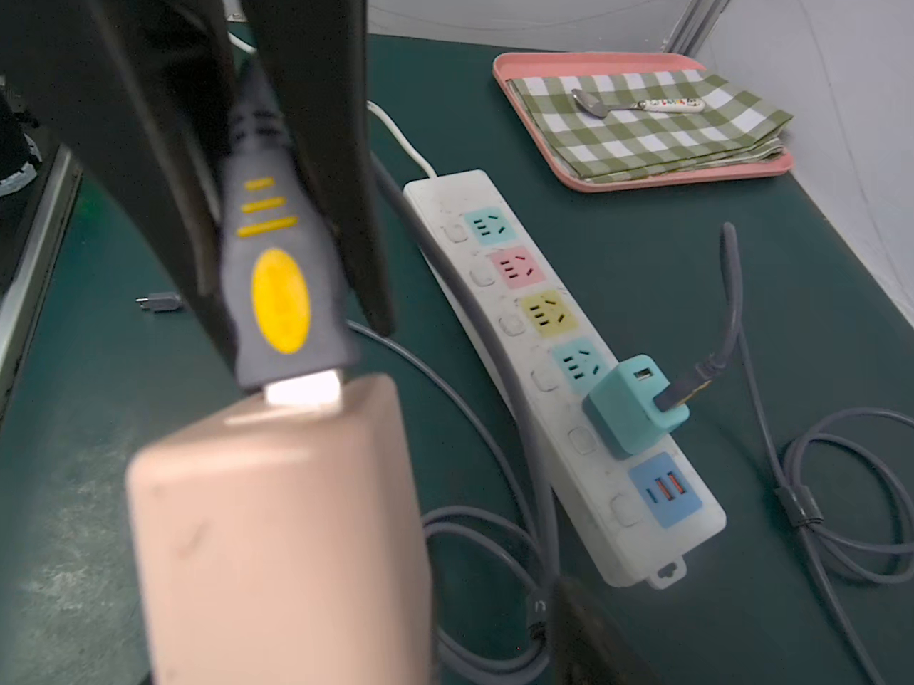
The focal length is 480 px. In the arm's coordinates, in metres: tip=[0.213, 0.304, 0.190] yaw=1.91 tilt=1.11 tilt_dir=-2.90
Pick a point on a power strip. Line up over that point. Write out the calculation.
Power strip: pixel (543, 315)
Where the gripper would land: (327, 677)
Offset right in the image ≈ 0.134 m
Offset up in the image ≈ 0.205 m
Image right, in the arm's axes = (cos(yaw), sin(yaw)) = (cos(1.91), sin(1.91)) = (-0.333, 0.943)
Image up, in the arm's axes = (-sin(yaw), cos(yaw)) = (-0.943, -0.333)
Move = offset right × image right + offset up × image up = 0.134 × (-0.333, 0.943) + 0.205 × (-0.943, -0.333) = (-0.238, 0.058) m
New position = tip + move = (0.213, 0.304) + (-0.238, 0.058) = (-0.025, 0.362) m
Distance to move = √((-0.238)² + 0.058²) = 0.245 m
Lined up to begin with (within 0.02 m)? 0.245 ≥ 0.02, so no
